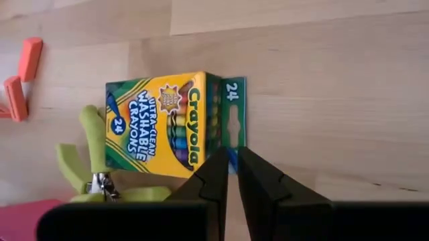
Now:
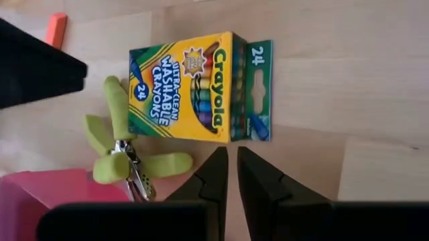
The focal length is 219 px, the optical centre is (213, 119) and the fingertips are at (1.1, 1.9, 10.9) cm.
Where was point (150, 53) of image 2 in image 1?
[126, 87]
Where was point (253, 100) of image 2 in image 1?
[229, 134]
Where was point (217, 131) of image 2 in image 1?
[193, 169]
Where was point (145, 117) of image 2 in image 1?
[123, 151]
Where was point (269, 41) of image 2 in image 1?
[242, 78]
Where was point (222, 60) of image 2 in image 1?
[196, 99]
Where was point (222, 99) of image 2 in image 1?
[198, 137]
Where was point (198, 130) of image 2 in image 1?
[175, 166]
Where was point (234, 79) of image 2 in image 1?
[208, 118]
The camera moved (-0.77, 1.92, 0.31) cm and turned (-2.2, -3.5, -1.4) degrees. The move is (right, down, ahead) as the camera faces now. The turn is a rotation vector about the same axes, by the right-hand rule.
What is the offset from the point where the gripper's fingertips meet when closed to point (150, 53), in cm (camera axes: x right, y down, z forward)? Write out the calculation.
In image 1: (126, 87)
Lens distortion: small
With the camera's turn undone = (126, 87) rotated by (2.2, 3.5, 1.4) degrees = (142, 77)
Parallax in y = 77 - 53 = 24 px
Pixels from centre = 77 - 119 = -42 px
Depth = (focal length * move down - pixels from centre * move ahead) / parallax = (219 * 1.92 - (-42) * 0.31) / 24 = (420.48 - (-13.02)) / 24 = 433.5 / 24 = 18.1 cm
Right of the camera = (x - centre x) * depth / focal length = (150 - 213) * 18.1 / 219 = -5.2 cm
Down from the camera = (y - centre y) * depth / focal length = (53 - 119) * 18.1 / 219 = -5.5 cm
Offset = (right, down, depth) - fingertips = (-5.2, -5.5, 18.1) - (1.1, 1.9, 10.9) = (-6.3, -7.4, 7.2) cm
Between the fingers? no
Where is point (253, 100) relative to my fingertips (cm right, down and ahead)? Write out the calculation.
In image 1: (229, 134)
Lens distortion: small
With the camera's turn undone = (229, 134) rotated by (2.2, 3.5, 1.4) degrees = (242, 126)
Parallax in y = 126 - 100 = 26 px
Pixels from centre = 126 - 119 = 7 px
Depth = (focal length * move down - pixels from centre * move ahead) / parallax = (219 * 1.92 - 7 * 0.31) / 26 = (420.48 - 2.17) / 26 = 418.31 / 26 = 16.1 cm
Right of the camera = (x - centre x) * depth / focal length = (253 - 213) * 16.1 / 219 = 2.9 cm
Down from the camera = (y - centre y) * depth / focal length = (100 - 119) * 16.1 / 219 = -1.4 cm
Offset = (right, down, depth) - fingertips = (2.9, -1.4, 16.1) - (1.1, 1.9, 10.9) = (1.8, -3.3, 5.2) cm
Between the fingers? no
